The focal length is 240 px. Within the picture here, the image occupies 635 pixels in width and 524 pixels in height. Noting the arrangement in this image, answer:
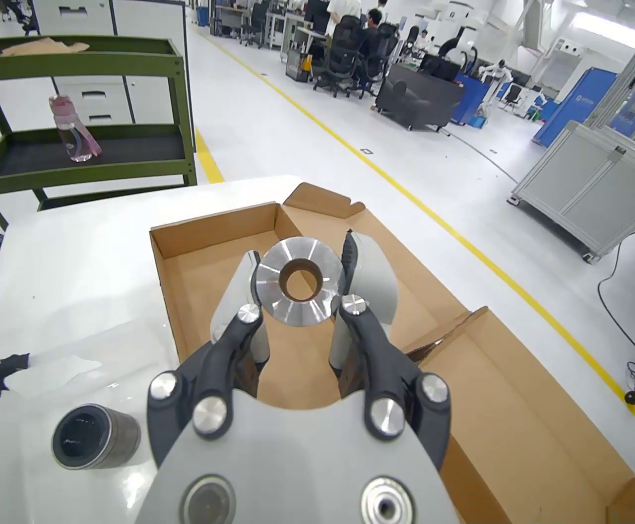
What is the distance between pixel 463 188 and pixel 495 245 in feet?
2.39

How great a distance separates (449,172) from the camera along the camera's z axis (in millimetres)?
2228

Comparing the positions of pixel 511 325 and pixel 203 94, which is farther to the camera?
pixel 203 94

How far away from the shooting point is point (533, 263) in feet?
4.95

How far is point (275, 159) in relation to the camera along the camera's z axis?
1820mm

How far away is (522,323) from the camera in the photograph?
1.16 metres

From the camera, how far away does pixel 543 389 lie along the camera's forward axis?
12.89 inches

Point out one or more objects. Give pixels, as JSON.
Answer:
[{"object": "shiny metal ring", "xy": [298, 309]}]

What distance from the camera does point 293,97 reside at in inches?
116.03

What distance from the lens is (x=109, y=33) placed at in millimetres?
1080

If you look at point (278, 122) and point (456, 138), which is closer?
point (278, 122)

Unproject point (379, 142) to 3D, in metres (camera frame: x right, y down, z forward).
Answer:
(0.716, -1.145, 2.433)

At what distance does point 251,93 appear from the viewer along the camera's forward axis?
2.78 meters

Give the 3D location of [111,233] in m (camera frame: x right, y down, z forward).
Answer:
(-0.350, -0.033, 0.403)

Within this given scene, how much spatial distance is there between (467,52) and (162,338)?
11.728ft

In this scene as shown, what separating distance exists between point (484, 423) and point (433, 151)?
113.25 inches

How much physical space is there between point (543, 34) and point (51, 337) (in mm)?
5750

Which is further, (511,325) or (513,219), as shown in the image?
(513,219)
